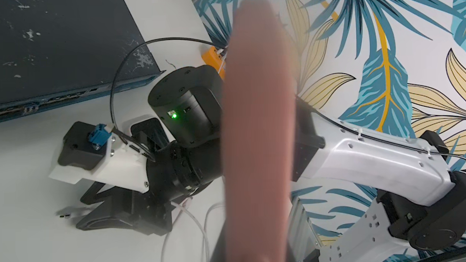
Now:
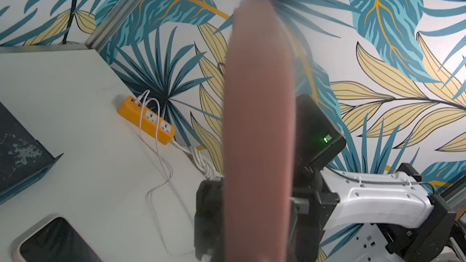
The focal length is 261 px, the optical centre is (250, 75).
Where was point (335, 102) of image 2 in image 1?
[408, 105]
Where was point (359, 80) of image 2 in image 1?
[442, 90]
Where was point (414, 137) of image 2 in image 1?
out of view
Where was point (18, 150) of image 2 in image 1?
[139, 55]
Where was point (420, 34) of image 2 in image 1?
out of view
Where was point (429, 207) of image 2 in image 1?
moved
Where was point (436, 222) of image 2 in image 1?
moved
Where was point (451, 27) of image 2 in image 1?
out of view
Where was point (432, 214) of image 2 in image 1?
moved
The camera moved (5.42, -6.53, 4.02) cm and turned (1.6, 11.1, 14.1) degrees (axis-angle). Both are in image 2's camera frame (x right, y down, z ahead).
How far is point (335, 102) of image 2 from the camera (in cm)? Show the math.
Match in image 1: (408, 105)
Lens distortion: small
Corrected for the turn = (408, 105) rotated by (-1.6, -11.1, -14.1) degrees = (349, 79)
Disparity in y = 79 − 102 = -23 px
Pixels from centre = 79 − 75 = 4 px
Depth = (focal length × move down − pixels from centre × move ahead) ÷ disparity = (261 × (-6.53) − 4 × 4.02) ÷ (-23) = (-1704.33 − 16.08) ÷ (-23) = -1720.41 ÷ (-23) = 74.8 cm
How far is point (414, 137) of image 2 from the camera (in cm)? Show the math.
Match in image 1: out of view, so can't triangulate
Estimated depth ≈ 72.5 cm
